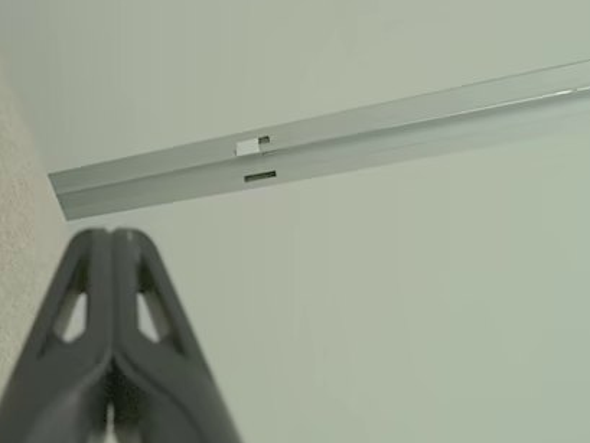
> distance from point column 192, row 414 to point column 341, row 387?
[a] 93.1 centimetres [b] 50.8 centimetres
a
> Which of point column 403, row 140 and point column 341, row 387 is at the front, depth-wise?
[a] point column 341, row 387 [b] point column 403, row 140
b
> Which is farther from the spot the photo was taken from, point column 323, row 196 or point column 192, row 414?
[a] point column 192, row 414 [b] point column 323, row 196
b
> how far is it point column 437, row 300 to point column 257, row 110
[a] 53.6 centimetres [b] 86.2 centimetres [c] 20.7 centimetres [d] 33.3 centimetres
d
> Which is nearest the camera out of point column 437, row 300 and point column 495, row 54?
[a] point column 437, row 300 [b] point column 495, row 54
b
> Can you tell how far point column 257, row 110 is from the camera?
[a] 336.0 centimetres [b] 74.9 centimetres [c] 711.5 centimetres [d] 158.7 centimetres
b
